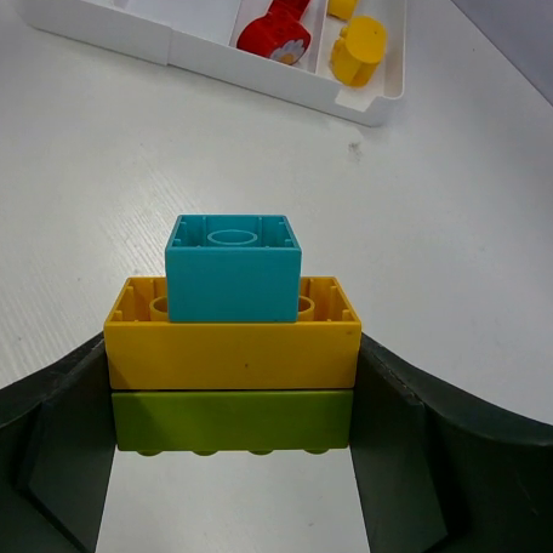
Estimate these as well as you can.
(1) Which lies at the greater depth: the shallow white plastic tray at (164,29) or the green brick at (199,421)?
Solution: The shallow white plastic tray.
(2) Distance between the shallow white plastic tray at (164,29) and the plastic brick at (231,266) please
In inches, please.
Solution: Approximately 13.5 in.
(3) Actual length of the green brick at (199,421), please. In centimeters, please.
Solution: Approximately 6.2 cm.
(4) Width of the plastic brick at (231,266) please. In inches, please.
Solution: Approximately 1.2 in.
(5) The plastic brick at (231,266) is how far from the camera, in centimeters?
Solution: Approximately 11.1 cm.
